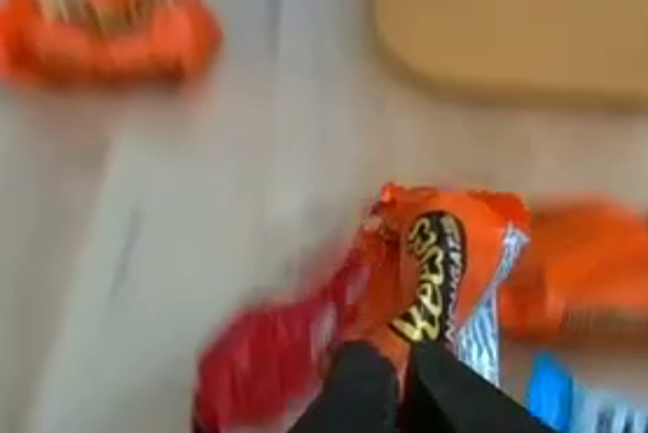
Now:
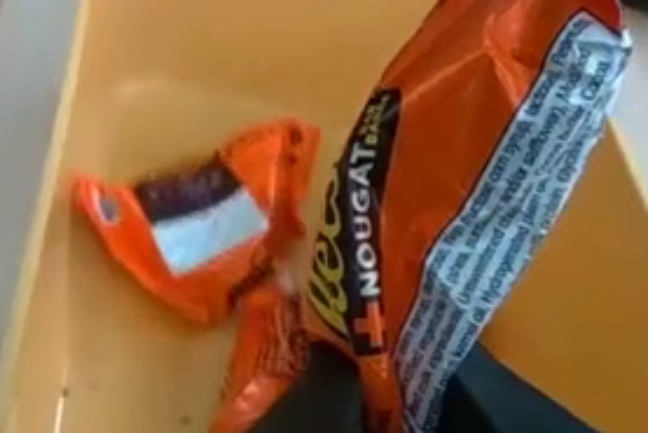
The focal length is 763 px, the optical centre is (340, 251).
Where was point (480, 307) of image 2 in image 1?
moved
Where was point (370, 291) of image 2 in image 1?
moved
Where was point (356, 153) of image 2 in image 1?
moved
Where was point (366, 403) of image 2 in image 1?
on the gripper
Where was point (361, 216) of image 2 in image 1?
moved
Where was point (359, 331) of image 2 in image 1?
moved
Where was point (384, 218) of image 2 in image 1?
moved
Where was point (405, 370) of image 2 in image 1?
moved
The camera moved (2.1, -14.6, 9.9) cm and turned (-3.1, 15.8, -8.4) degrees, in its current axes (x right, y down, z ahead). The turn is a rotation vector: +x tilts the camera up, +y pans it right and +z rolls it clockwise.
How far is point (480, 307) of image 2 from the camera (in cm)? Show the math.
Same point in image 1: it moved, so can't triangulate
Depth ≈ 8.9 cm
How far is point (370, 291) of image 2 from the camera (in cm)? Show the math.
Same point in image 1: it moved, so can't triangulate
Depth ≈ 8.9 cm
